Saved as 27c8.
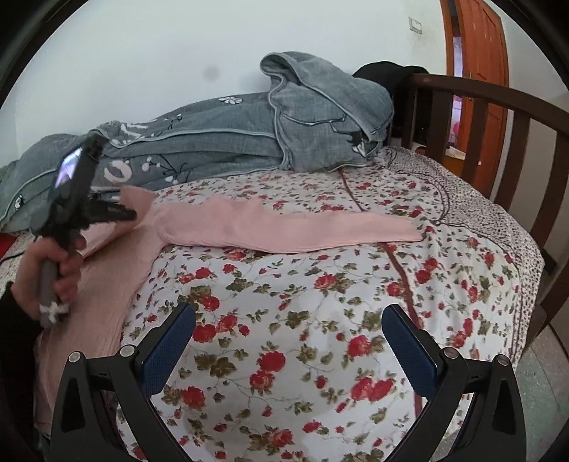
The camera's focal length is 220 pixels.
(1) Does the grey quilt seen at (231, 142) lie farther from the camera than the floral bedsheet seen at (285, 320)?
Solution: yes
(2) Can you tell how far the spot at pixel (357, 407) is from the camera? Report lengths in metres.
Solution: The spot at pixel (357, 407) sits about 0.131 meters away.
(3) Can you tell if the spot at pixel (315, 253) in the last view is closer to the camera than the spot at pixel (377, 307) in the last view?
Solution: no
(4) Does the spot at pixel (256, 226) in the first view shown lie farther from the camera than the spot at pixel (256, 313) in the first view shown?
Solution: yes
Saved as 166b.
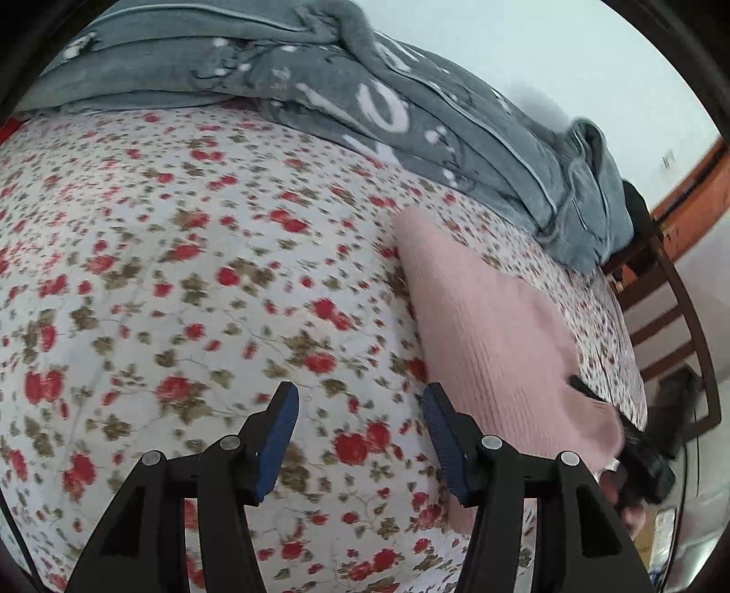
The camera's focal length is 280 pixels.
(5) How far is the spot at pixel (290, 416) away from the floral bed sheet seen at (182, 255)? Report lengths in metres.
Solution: Around 0.160 meters.
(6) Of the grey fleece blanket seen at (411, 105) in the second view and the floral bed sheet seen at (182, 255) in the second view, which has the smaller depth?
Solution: The closer one is the floral bed sheet.
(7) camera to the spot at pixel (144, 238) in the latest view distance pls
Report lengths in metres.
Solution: 0.170 meters from the camera.
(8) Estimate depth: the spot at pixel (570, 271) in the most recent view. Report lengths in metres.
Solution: Roughly 0.585 meters from the viewpoint.
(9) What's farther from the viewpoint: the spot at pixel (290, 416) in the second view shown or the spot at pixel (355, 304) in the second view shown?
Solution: The spot at pixel (355, 304) in the second view shown is further away.
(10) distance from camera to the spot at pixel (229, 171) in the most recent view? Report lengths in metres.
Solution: Maybe 0.253 meters.
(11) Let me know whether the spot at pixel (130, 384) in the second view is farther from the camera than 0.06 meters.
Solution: yes
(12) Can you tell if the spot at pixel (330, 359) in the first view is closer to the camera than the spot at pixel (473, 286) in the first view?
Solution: yes
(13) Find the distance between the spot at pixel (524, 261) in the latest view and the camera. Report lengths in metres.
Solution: Roughly 0.444 meters from the viewpoint.
